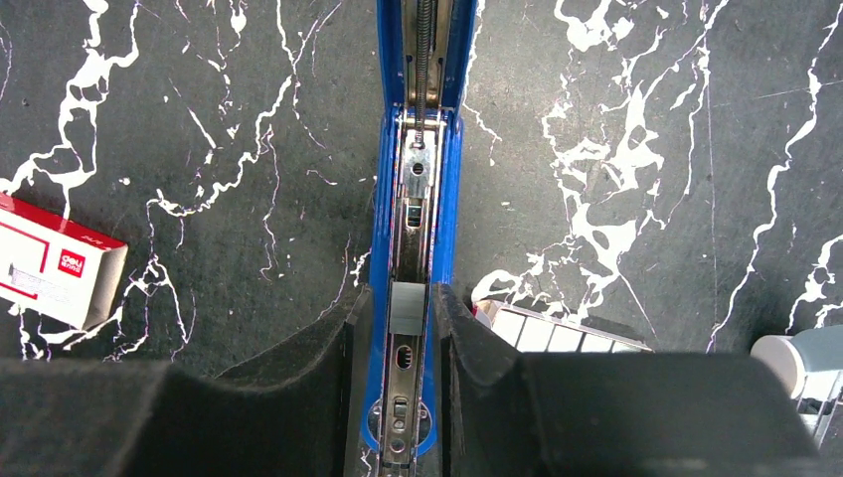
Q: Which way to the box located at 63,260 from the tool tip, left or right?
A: left
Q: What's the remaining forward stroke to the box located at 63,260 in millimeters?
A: 24
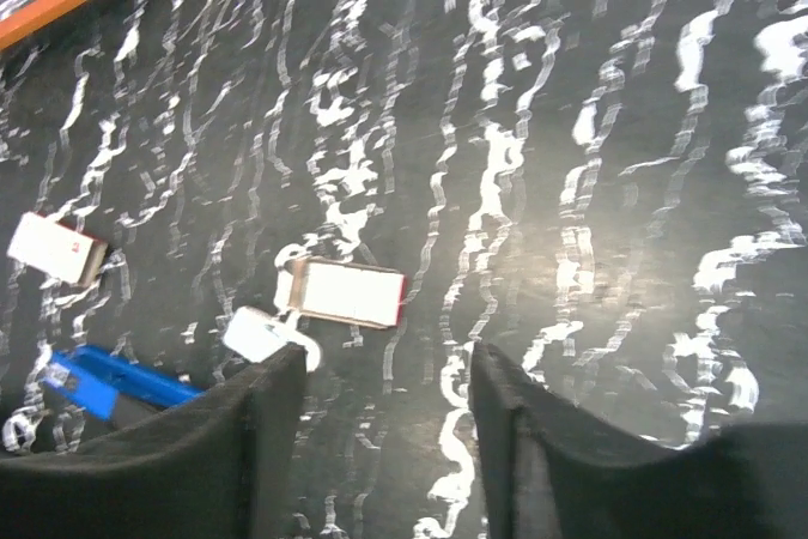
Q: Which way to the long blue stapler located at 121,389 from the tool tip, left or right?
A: left
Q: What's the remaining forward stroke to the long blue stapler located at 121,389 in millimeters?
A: 96
